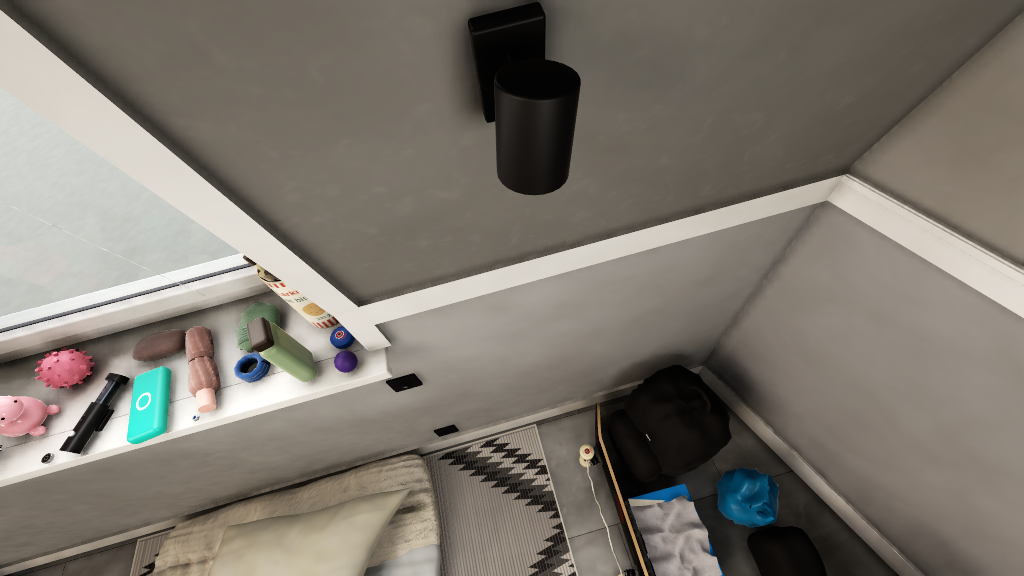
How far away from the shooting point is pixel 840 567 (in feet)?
4.712

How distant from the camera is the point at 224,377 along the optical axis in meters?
0.976

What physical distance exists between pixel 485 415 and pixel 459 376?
0.442m

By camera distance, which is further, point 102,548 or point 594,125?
point 102,548

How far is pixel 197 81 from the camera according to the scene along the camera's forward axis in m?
0.362

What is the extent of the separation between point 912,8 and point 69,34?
0.865 metres

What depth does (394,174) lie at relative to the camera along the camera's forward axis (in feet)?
1.736

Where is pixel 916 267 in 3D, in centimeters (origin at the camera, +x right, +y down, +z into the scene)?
(84.2, -4.3, 85.5)

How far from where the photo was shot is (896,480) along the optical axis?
120.9 cm

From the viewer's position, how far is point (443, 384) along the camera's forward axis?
126.9cm

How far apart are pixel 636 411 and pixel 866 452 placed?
673 millimetres

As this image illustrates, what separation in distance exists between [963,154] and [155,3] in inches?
43.50

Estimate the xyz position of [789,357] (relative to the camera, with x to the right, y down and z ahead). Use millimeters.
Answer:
(886, 222, 1312)

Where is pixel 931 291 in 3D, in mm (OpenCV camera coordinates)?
(873, 7, 855)

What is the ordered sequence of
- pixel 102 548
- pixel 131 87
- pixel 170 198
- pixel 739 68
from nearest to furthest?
1. pixel 131 87
2. pixel 170 198
3. pixel 739 68
4. pixel 102 548

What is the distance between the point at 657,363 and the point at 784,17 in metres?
1.332

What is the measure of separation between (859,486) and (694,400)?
0.611 metres

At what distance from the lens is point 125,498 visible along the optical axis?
4.552 ft

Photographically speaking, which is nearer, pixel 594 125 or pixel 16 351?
pixel 594 125

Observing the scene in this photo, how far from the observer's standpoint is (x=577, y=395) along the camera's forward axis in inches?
67.21

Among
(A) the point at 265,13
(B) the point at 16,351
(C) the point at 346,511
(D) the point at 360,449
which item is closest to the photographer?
(A) the point at 265,13

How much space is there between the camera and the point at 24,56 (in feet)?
0.991

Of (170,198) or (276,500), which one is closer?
(170,198)
